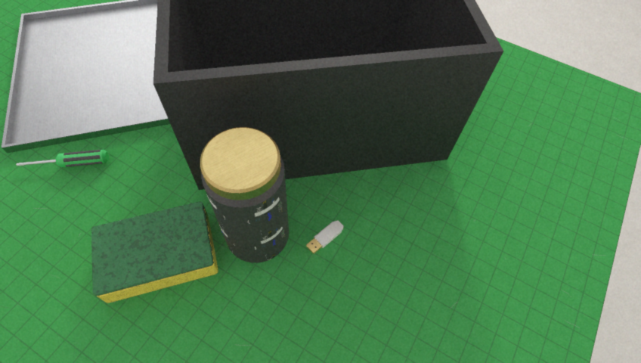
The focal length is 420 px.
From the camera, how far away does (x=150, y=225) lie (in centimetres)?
42.0

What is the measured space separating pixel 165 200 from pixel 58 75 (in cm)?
25.8

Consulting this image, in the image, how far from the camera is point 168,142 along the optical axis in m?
0.512

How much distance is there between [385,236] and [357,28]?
0.282 meters

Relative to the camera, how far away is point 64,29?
60.6 centimetres

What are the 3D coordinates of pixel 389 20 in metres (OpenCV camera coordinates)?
(0.092, -0.214, 0.552)

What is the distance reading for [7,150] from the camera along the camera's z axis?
0.492m

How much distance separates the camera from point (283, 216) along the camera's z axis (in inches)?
15.22

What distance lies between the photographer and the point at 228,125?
39.2 cm

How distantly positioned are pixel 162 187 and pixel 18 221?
15.3cm

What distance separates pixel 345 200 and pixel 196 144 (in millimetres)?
175

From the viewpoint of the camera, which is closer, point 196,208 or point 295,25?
point 196,208

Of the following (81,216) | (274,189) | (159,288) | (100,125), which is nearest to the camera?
(274,189)

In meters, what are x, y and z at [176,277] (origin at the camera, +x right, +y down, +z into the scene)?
(-0.139, 0.093, 0.403)

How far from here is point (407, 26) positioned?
0.561m

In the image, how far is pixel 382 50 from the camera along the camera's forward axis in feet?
1.952

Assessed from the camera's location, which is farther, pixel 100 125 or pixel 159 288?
pixel 100 125

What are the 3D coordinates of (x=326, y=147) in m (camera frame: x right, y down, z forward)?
(0.006, -0.037, 0.447)

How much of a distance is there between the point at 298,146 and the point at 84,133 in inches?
10.64

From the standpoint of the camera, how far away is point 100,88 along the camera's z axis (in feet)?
1.804

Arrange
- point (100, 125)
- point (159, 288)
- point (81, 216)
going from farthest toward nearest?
point (100, 125) → point (81, 216) → point (159, 288)

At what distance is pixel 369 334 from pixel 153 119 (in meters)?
0.357
